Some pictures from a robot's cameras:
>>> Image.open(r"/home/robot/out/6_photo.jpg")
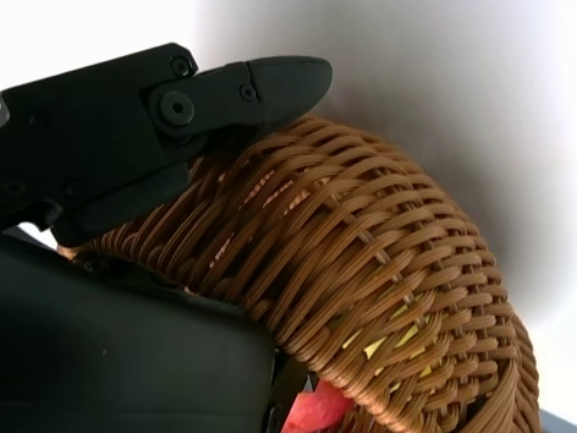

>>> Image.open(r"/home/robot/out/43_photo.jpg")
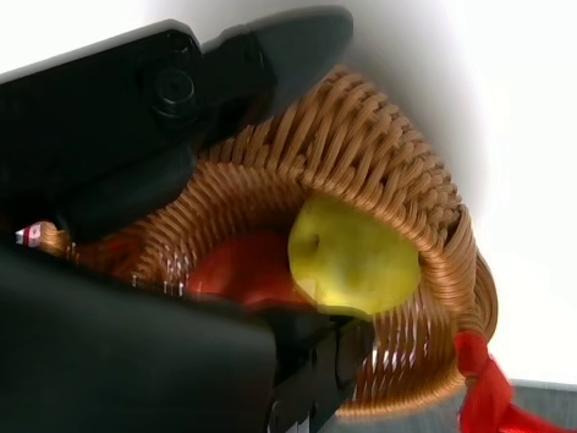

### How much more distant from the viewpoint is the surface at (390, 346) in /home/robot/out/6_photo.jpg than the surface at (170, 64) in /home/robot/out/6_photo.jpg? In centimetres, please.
~2.3 centimetres.

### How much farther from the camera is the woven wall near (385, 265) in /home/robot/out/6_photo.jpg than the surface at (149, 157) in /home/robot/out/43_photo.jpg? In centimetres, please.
3.7 centimetres.

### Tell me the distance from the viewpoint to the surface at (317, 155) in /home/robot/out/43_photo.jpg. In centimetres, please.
~12.6 centimetres.

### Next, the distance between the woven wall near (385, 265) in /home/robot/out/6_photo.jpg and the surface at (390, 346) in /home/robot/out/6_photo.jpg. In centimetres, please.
~1.8 centimetres.

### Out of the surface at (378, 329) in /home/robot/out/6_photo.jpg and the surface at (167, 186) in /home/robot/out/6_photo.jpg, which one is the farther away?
The surface at (378, 329) in /home/robot/out/6_photo.jpg.

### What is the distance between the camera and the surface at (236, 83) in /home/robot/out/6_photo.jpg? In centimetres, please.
~9.4 centimetres.

